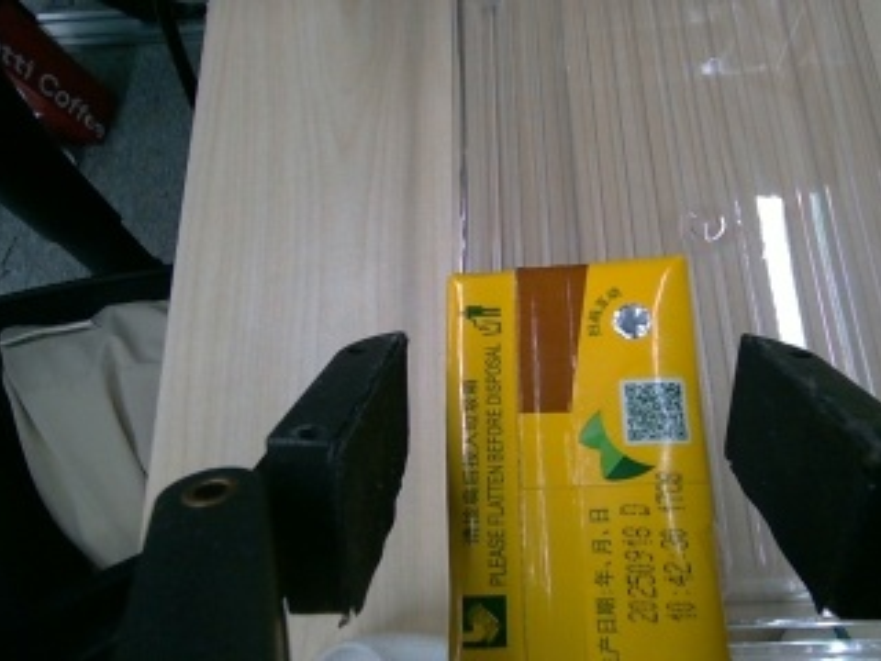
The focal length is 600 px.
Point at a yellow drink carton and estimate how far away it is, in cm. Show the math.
Position in the image: (585, 483)
Edges: (446, 463), (705, 458)
Apparent span = √((705 − 446)² + (463 − 458)²) = 259 px
Actual span ≈ 3.8 cm
Depth = focal length × actual span / apparent span = 600 × 3.8 / 259 = 8.8 cm
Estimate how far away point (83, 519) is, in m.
0.309
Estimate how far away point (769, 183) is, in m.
0.228
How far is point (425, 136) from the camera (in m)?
0.247
